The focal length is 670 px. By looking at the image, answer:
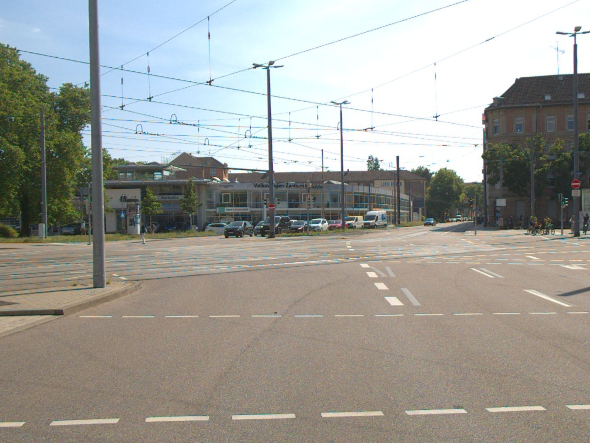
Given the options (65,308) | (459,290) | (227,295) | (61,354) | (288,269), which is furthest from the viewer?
(288,269)

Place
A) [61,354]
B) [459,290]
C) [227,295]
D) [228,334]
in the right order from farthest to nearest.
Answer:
1. [459,290]
2. [227,295]
3. [228,334]
4. [61,354]

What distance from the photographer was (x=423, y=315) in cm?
1126

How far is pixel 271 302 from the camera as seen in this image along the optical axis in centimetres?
1310

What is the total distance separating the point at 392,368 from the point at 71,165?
2806 inches

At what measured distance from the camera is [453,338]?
351 inches

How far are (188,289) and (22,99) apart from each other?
62.5 metres

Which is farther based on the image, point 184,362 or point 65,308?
point 65,308

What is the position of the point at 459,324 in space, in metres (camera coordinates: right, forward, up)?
(2.55, 10.25, -1.51)

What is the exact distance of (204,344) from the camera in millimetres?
8443

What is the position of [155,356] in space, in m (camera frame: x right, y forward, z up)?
(-1.60, 7.80, -1.48)

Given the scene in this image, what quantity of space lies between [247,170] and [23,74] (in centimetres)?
3156

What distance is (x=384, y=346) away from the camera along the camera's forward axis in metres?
8.41

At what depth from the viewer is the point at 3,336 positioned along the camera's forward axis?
8.92m

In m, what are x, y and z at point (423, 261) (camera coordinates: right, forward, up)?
(4.51, 23.39, -1.35)

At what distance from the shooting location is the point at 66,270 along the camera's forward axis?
855 inches

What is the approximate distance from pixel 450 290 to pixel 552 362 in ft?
26.0

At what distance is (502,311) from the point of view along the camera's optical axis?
457 inches

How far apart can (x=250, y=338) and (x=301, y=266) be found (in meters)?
12.7

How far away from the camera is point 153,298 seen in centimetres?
1365

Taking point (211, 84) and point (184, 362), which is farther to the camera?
point (211, 84)

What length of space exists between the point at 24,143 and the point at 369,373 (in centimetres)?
6602

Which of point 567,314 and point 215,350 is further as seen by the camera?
point 567,314
